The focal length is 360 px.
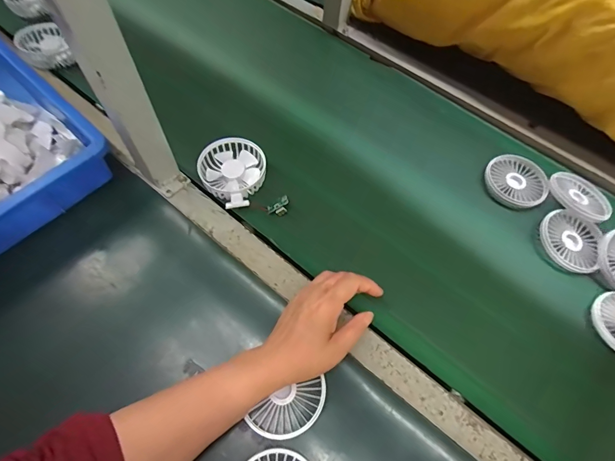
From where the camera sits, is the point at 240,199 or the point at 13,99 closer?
the point at 240,199

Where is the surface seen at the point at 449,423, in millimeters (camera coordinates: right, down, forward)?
(145, 197, 370)

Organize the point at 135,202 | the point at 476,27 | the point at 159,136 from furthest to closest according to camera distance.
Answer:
the point at 476,27 > the point at 135,202 > the point at 159,136

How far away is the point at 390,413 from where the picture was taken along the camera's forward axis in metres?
0.37

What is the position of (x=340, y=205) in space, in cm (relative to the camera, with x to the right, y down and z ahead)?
(5.3, -4.0, 58.1)

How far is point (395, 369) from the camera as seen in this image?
0.39 metres

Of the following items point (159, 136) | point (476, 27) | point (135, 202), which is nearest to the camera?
point (159, 136)

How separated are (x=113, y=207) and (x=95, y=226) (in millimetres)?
35

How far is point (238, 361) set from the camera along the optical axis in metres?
0.35

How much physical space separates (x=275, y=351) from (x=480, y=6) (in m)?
0.55

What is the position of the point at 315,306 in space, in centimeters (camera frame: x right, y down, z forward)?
(0.8, 7.4, 35.5)

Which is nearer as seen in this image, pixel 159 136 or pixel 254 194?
pixel 159 136

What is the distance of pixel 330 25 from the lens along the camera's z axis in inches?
26.61

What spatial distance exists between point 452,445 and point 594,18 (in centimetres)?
54.6

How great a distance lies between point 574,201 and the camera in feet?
1.68

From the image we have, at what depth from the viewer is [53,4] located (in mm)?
274

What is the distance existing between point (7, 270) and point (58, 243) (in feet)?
0.20

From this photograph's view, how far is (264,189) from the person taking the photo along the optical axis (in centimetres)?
50.6

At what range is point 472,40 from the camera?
1.876 feet

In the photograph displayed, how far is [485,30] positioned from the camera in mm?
547

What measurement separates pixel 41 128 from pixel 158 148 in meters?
0.23

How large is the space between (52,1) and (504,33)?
0.56 meters

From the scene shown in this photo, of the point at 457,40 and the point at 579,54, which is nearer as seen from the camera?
the point at 579,54
